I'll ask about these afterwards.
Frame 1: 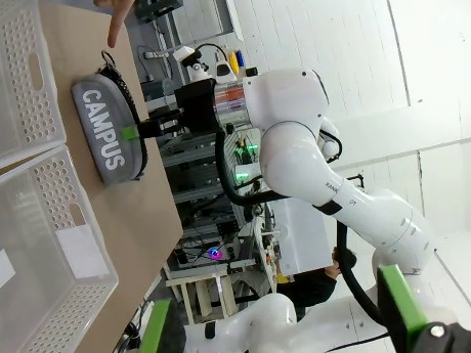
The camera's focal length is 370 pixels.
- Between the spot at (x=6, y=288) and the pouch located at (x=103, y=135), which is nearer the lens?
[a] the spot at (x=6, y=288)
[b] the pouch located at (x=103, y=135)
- [a]
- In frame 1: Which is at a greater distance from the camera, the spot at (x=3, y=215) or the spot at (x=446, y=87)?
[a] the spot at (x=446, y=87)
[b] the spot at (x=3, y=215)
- [a]
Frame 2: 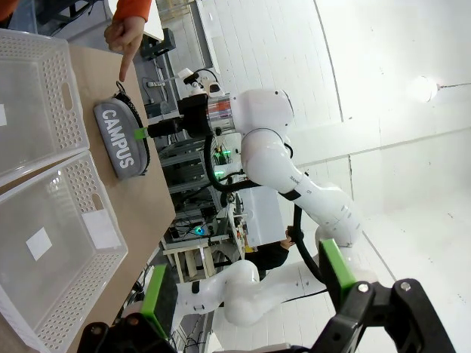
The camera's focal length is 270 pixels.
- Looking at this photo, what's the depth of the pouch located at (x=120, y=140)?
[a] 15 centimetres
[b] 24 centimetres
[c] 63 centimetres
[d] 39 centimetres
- [c]
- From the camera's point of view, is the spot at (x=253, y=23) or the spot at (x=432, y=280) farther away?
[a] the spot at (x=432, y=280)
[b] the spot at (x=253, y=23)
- [b]
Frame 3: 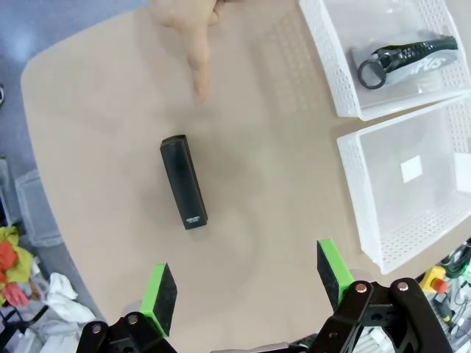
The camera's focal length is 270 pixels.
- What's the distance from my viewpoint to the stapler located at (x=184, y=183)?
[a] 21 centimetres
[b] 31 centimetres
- [b]
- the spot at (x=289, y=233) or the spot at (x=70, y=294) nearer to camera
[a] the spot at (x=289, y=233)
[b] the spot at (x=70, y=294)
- [a]
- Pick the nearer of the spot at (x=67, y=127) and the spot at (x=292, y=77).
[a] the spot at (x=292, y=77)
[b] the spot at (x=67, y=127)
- [b]
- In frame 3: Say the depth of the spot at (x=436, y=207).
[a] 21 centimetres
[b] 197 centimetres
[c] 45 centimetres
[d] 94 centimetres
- [c]
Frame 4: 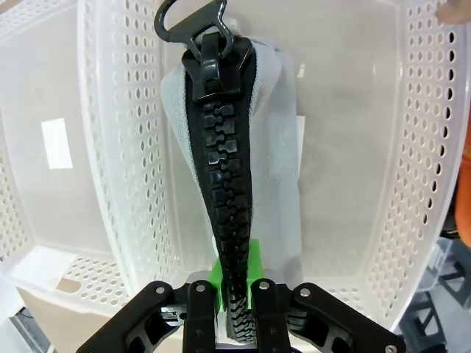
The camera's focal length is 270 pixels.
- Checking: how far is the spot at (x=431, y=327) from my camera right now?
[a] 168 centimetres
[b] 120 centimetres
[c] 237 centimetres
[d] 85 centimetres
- [b]
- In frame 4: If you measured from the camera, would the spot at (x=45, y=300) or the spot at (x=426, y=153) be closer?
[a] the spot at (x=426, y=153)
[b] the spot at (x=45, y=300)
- [a]
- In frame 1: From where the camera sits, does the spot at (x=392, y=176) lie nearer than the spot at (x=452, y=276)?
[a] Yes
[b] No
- [b]
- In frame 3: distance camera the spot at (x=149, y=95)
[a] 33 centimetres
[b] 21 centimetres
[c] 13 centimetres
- [a]
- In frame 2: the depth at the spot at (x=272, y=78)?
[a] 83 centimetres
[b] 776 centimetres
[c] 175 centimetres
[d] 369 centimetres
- [d]
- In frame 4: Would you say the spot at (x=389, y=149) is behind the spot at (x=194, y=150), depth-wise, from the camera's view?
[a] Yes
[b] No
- [a]
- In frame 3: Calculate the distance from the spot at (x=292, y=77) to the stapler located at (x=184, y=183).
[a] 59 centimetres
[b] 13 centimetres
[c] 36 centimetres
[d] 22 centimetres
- [d]
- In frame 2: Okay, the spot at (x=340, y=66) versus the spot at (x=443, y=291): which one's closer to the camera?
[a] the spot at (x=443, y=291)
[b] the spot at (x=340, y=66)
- [a]
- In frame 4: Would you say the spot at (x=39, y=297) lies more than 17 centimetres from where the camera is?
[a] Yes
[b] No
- [a]
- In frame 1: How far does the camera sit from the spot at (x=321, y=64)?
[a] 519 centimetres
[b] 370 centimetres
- [b]
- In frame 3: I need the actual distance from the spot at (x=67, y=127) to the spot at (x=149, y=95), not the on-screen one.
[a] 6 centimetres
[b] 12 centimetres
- [b]
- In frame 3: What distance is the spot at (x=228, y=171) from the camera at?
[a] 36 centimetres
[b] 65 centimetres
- [a]
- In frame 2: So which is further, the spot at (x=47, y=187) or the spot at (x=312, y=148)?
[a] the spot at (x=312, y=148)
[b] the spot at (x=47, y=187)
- [a]
